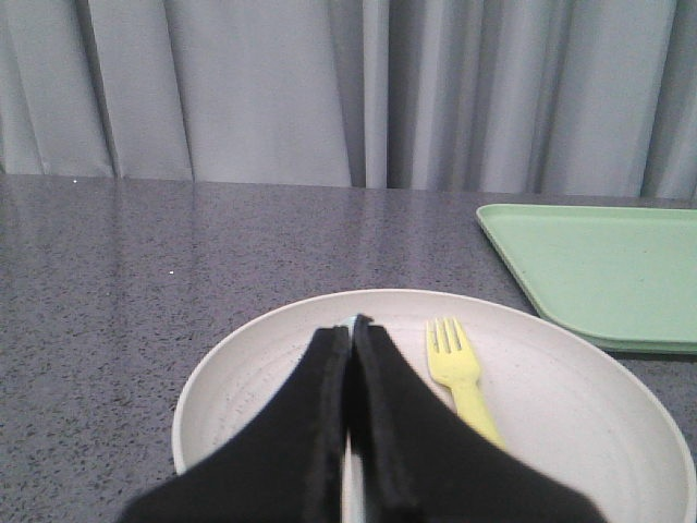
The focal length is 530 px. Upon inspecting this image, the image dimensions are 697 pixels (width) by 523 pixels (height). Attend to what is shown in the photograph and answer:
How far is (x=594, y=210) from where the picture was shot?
1.799 feet

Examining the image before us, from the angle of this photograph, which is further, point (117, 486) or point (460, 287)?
point (460, 287)

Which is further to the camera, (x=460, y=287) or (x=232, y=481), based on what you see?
(x=460, y=287)

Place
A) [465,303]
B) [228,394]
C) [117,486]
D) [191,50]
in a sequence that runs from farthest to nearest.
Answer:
[191,50]
[465,303]
[228,394]
[117,486]

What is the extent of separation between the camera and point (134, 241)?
461 millimetres

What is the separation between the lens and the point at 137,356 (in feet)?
0.965

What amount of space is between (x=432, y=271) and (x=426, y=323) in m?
0.108

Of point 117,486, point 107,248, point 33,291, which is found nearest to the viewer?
point 117,486

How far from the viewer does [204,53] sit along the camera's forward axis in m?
0.607

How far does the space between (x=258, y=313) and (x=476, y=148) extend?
1.379ft

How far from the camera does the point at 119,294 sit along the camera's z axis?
1.194 ft

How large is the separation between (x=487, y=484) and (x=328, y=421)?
0.084 ft

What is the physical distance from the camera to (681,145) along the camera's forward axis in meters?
0.642

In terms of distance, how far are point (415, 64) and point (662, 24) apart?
10.61 inches

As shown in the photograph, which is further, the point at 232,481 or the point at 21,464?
the point at 21,464

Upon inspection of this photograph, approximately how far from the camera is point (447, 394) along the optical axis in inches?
10.47

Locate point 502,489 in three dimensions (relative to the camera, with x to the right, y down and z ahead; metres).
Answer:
(0.017, 0.029, 0.061)

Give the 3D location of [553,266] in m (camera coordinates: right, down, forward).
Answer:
(0.163, 0.023, 0.428)

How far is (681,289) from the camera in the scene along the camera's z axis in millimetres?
389

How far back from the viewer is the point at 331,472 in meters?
0.071

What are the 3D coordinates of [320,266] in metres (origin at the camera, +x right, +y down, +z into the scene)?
(-0.023, 0.023, 0.421)

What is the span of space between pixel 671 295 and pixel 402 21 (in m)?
0.406

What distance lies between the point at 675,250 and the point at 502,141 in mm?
242
